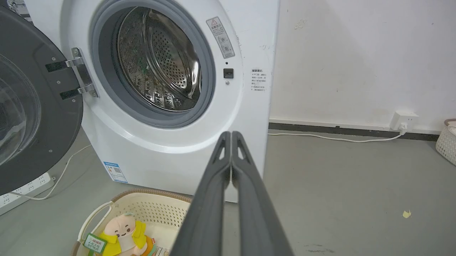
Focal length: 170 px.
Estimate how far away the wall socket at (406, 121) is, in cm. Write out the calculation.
Physical span ≈ 11.9 cm
Edge pixels: (391, 120), (417, 122)
Span in the image = sqrt((417 - 391)^2 + (122 - 120)^2) = 26 px
Distance from the camera = focal length * physical span / span in the image = 170 * 11.9 / 26 = 77.8 cm
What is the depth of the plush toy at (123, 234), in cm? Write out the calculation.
Physical span ≈ 10.7 cm
Edge pixels: (100, 234), (144, 234)
Span in the image = 144 - 100 = 44 px
Distance from the camera = focal length * physical span / span in the image = 170 * 10.7 / 44 = 41.3 cm
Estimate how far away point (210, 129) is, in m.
0.481
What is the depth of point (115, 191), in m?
0.705
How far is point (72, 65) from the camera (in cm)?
44.1
